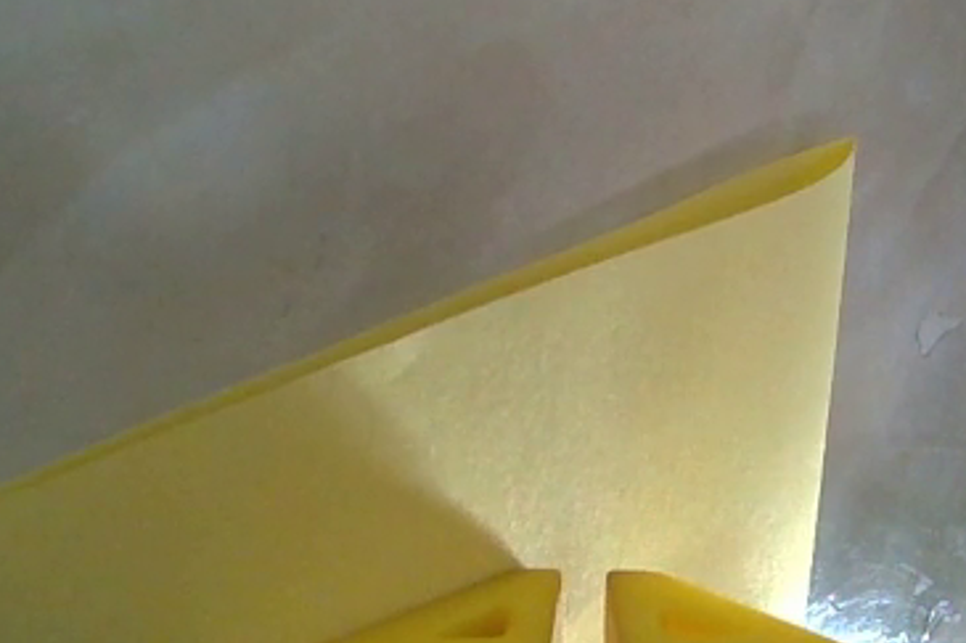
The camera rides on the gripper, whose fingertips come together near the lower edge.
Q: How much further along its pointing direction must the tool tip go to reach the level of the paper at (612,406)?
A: 10 millimeters
